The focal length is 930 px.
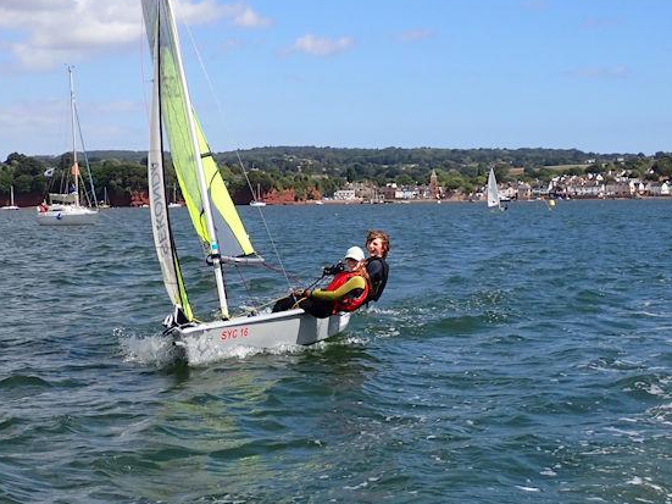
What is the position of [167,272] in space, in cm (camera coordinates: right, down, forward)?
(-265, 33, 1459)

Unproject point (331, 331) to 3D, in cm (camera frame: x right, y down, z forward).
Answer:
(-8, 129, 1528)

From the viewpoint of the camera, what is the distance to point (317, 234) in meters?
56.8

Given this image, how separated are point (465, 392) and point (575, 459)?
3047mm

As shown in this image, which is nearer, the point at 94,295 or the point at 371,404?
the point at 371,404

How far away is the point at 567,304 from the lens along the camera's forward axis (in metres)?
20.8

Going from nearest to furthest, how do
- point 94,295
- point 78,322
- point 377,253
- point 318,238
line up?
point 377,253, point 78,322, point 94,295, point 318,238

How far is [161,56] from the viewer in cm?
1447

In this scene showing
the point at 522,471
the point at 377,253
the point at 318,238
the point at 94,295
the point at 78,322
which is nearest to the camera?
the point at 522,471

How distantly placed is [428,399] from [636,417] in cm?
242

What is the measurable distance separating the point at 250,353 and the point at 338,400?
3.03m

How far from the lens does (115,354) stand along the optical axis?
1493cm

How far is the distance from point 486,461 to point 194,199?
7713 mm

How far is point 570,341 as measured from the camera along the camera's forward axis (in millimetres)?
15908

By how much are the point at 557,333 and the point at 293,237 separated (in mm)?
37477

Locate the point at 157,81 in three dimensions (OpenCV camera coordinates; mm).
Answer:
(-2777, -2664, 14393)

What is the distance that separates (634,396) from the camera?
11.8m

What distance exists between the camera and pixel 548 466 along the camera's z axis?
348 inches

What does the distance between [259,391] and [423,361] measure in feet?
10.9

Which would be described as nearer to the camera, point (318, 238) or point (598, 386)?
point (598, 386)

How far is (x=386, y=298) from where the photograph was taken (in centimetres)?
2229

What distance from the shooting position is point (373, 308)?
2041cm
